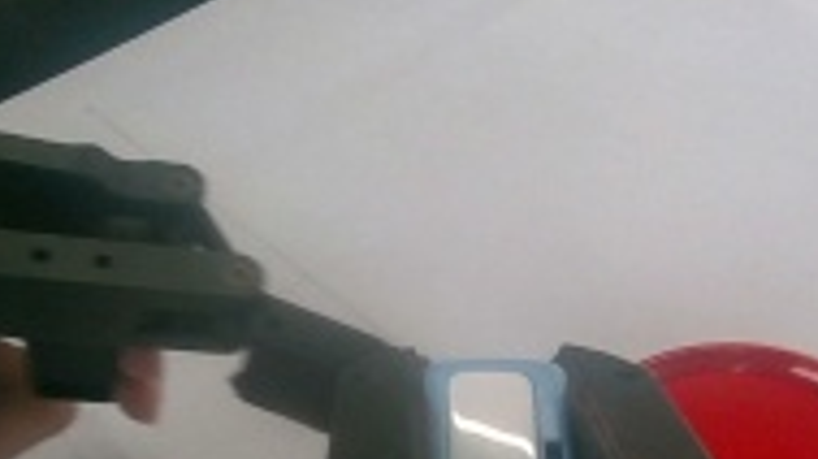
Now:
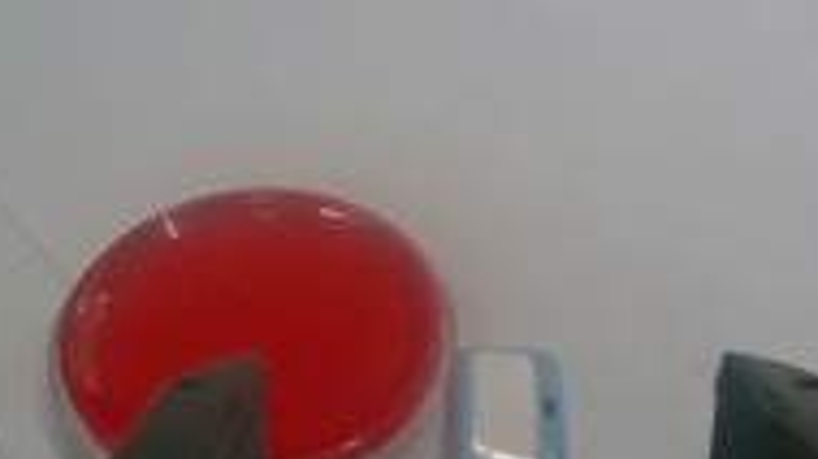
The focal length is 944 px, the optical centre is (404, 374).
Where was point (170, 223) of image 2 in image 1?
hidden
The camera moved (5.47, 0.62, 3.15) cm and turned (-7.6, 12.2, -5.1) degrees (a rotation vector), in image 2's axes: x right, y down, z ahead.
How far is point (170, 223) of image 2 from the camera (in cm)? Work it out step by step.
In image 1: hidden, so can't triangulate
Depth ≈ 20.4 cm
